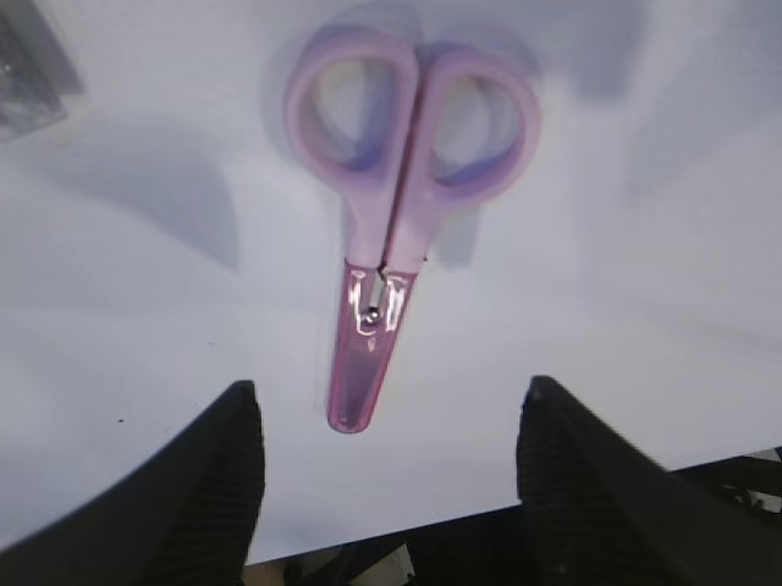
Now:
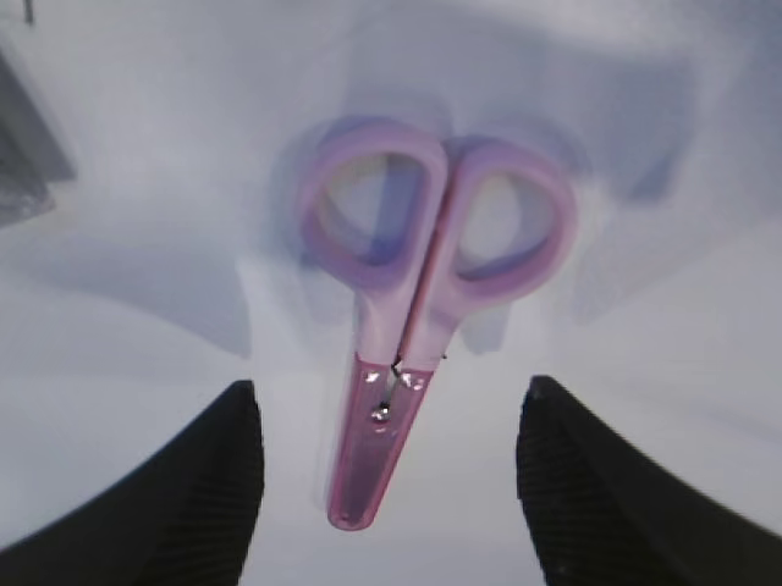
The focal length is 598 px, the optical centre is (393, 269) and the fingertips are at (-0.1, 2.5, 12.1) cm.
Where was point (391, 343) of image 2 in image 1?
[376, 247]
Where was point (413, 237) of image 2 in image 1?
[390, 141]
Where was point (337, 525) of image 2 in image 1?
[336, 428]
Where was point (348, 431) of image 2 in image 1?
[341, 334]
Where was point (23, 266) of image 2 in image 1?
[41, 176]
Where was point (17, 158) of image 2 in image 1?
[31, 67]
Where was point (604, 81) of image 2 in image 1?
out of view
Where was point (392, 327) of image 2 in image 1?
[376, 231]
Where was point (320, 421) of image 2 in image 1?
[316, 328]
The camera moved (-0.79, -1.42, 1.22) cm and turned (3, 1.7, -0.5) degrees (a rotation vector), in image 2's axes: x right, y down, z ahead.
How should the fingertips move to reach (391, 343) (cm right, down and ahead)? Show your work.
In image 1: (376, 247)
Lens distortion: small
With the camera's turn undone = (376, 247) rotated by (-3, -1.7, 0.5) degrees = (358, 278)
Shift in y = 278 − 343 = -65 px
Pixels from centre = 278 − 269 = 9 px
Depth = (focal length × move down − pixels from centre × move ahead) ÷ shift = (598 × (-1.42) − 9 × 1.22) ÷ (-65) = (-849.16 − 10.98) ÷ (-65) = -860.14 ÷ (-65) = 13.2 cm
Right of the camera = (x − centre x) × depth ÷ focal length = (391 − 393) × 13.2 ÷ 598 = 0.0 cm
Down from the camera = (y − centre y) × depth ÷ focal length = (343 − 269) × 13.2 ÷ 598 = 1.6 cm
Offset = (right, down, depth) − fingertips = (0.0, 1.6, 13.2) − (-0.1, 2.5, 12.1) = (0.1, -0.9, 1.1) cm
Would the fingertips close on that exact spot? maybe
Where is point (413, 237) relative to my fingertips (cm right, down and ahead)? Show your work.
In image 1: (390, 141)
Lens distortion: small
With the camera's turn undone = (390, 141) rotated by (-3, -1.7, 0.5) degrees = (373, 173)
Shift in y = 173 − 237 = -64 px
Pixels from centre = 173 − 269 = -96 px
Depth = (focal length × move down − pixels from centre × move ahead) ÷ shift = (598 × (-1.42) − (-96) × 1.22) ÷ (-64) = (-849.16 − (-117.12)) ÷ (-64) = -732.04 ÷ (-64) = 11.4 cm
Right of the camera = (x − centre x) × depth ÷ focal length = (413 − 393) × 11.4 ÷ 598 = 0.4 cm
Down from the camera = (y − centre y) × depth ÷ focal length = (237 − 269) × 11.4 ÷ 598 = -0.6 cm
Offset = (right, down, depth) − fingertips = (0.4, -0.6, 11.4) − (-0.1, 2.5, 12.1) = (0.5, -3.1, -0.7) cm
Would the fingertips close on that exact spot? no
